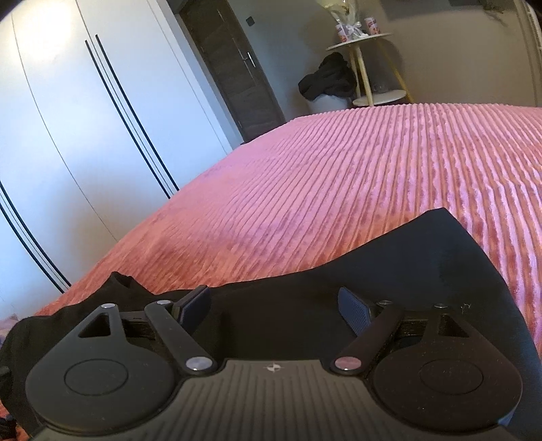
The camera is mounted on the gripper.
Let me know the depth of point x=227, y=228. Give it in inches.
12 in
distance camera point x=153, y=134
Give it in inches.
43 in
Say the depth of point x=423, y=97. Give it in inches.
52 in
